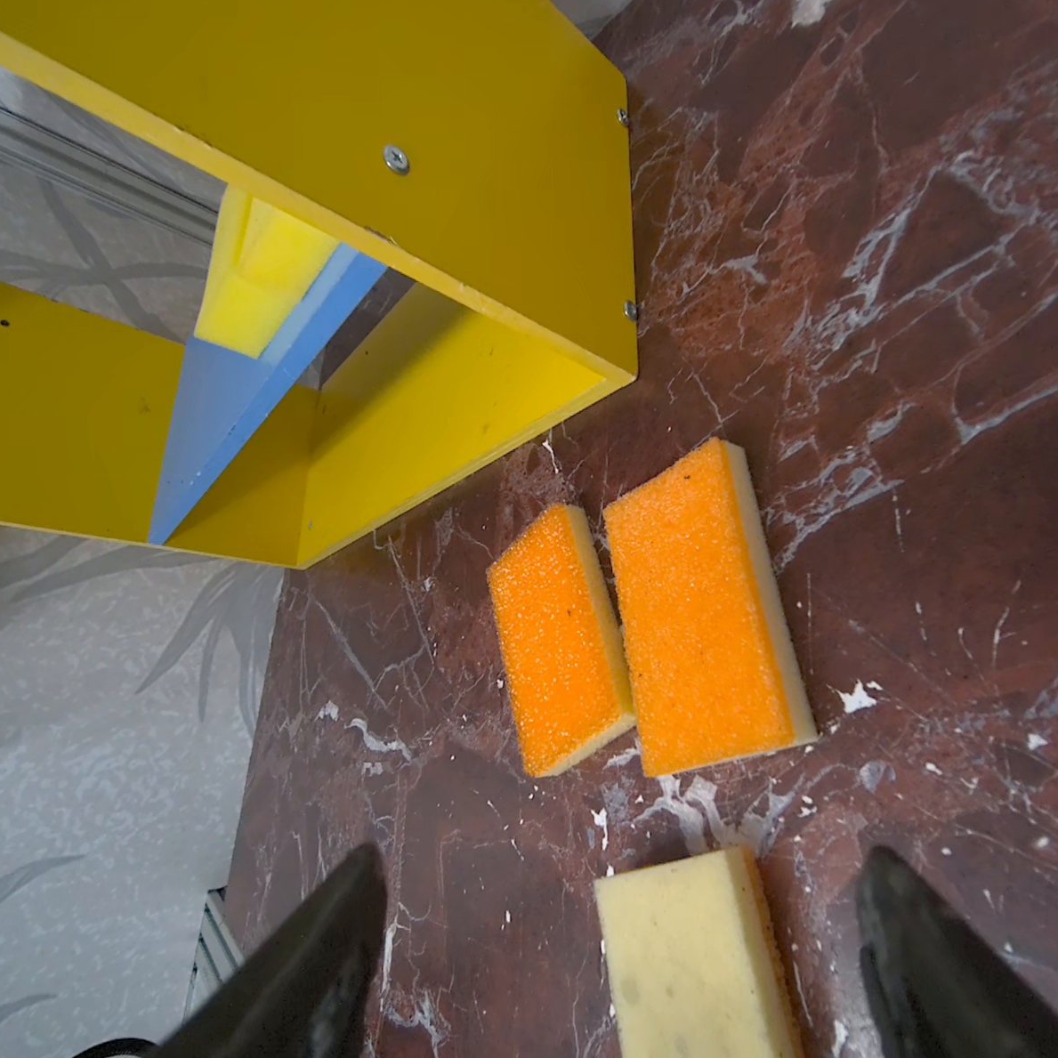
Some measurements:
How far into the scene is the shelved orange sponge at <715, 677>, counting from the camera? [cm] That's 22.8 centimeters.
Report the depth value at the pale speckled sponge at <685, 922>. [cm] Depth: 21.6 centimeters.
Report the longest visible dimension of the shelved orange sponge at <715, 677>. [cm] My estimate is 11.3 centimeters.
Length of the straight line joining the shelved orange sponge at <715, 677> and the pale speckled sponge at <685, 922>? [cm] I get 8.1 centimeters.
